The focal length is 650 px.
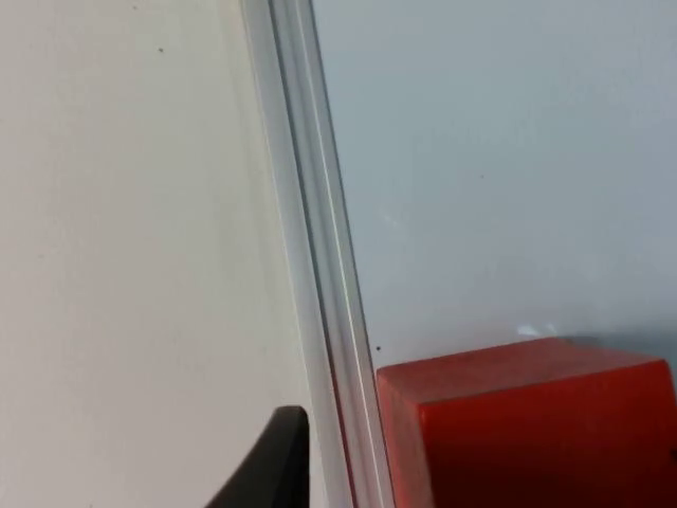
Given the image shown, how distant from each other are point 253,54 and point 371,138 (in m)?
0.038

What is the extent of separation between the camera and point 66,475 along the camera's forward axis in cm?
16.3

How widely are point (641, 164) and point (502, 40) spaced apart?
5.2 centimetres

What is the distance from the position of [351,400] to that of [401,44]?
9.6 centimetres

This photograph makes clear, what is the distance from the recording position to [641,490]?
12.5 centimetres

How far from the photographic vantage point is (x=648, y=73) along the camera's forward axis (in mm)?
186

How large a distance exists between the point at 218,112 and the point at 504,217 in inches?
3.22

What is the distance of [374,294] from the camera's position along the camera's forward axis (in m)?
0.171

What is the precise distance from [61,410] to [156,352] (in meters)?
0.026

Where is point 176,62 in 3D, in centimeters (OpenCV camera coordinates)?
(-4.4, -5.3, 17.2)

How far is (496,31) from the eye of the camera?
0.588ft

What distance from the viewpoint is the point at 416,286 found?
0.173 m

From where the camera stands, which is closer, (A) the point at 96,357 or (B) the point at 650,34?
(A) the point at 96,357

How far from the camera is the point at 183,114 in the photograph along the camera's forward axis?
0.562 feet

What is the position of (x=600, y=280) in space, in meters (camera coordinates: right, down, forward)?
(0.072, 0.004, 0.181)

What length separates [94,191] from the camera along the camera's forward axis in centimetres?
16.7

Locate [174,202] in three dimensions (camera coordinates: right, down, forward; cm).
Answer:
(-4.4, -1.6, 17.0)

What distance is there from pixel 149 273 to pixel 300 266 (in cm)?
3.9

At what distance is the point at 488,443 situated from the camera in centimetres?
12.1
